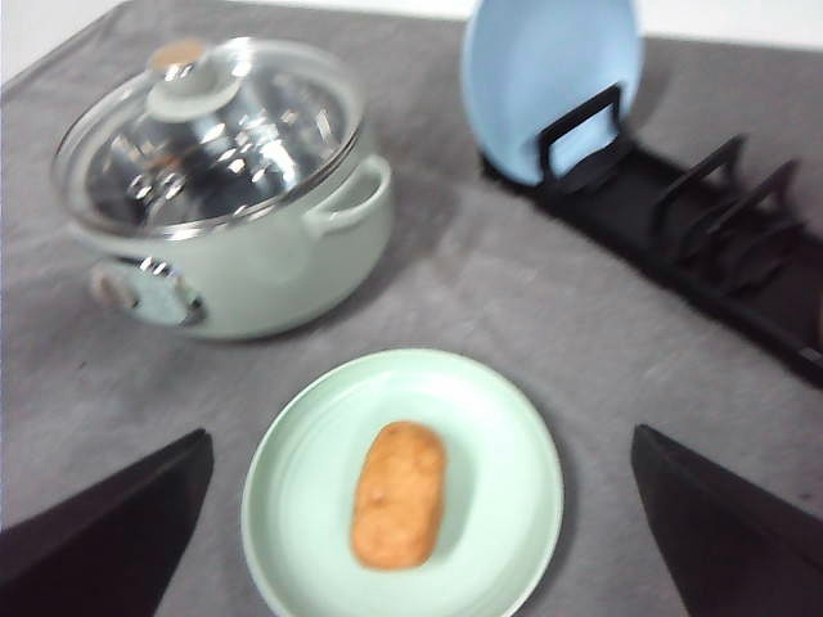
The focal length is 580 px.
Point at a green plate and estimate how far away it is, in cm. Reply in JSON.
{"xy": [486, 564], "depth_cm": 34.9}
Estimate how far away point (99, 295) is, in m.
0.417
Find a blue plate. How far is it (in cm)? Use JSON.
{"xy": [538, 57], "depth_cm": 50.9}
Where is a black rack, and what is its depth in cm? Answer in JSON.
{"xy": [701, 215], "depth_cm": 47.9}
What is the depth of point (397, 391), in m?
0.427
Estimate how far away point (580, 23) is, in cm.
51.7
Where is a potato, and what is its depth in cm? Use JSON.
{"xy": [399, 498], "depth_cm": 33.1}
